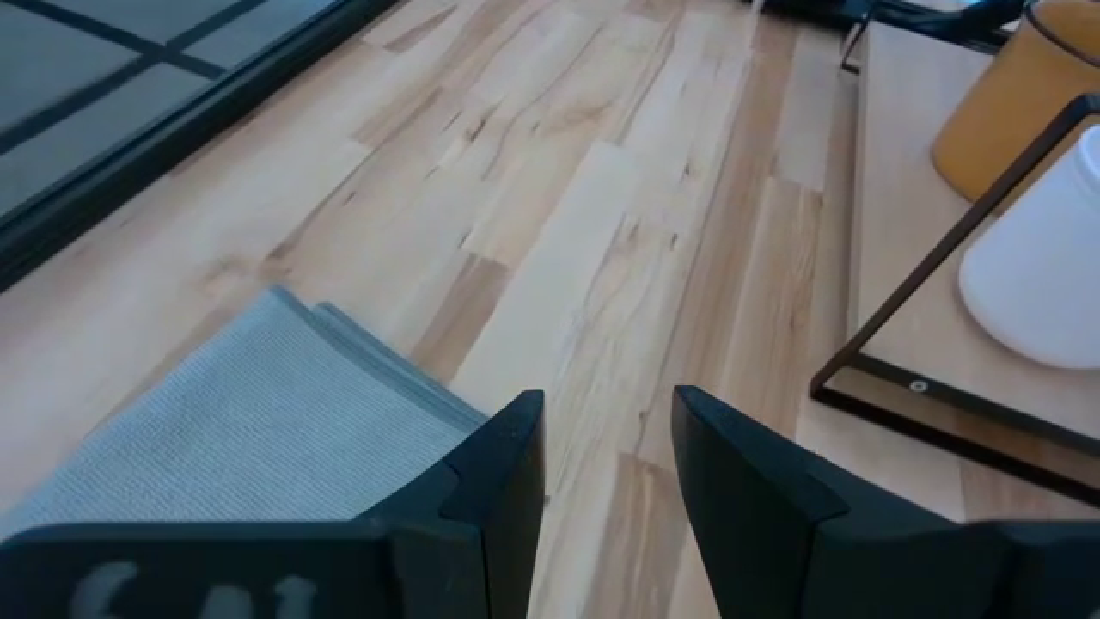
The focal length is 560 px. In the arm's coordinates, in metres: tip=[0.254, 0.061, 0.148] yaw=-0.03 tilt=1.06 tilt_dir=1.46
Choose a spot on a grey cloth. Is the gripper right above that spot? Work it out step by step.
Grey cloth: at (287, 427)
Where the gripper would land: (526, 607)
Offset right in the image ≈ -0.109 m
Offset up in the image ≈ 0.063 m
Image right, in the arm's axes = (cos(yaw), sin(yaw)) = (cos(-0.03), sin(-0.03)) = (1.000, -0.030)
Image up, in the arm's axes = (-sin(yaw), cos(yaw)) = (0.030, 1.000)
Move = offset right × image right + offset up × image up = -0.109 × (1.000, -0.030) + 0.063 × (0.030, 1.000) = (-0.107, 0.066) m
Goal = tip + move = (0.254, 0.061) + (-0.107, 0.066) = (0.147, 0.127) m
Length of the move = √((-0.107)² + 0.066²) = 0.126 m
Lined up (within 0.02 m)? 0.126 ≥ 0.02, so no
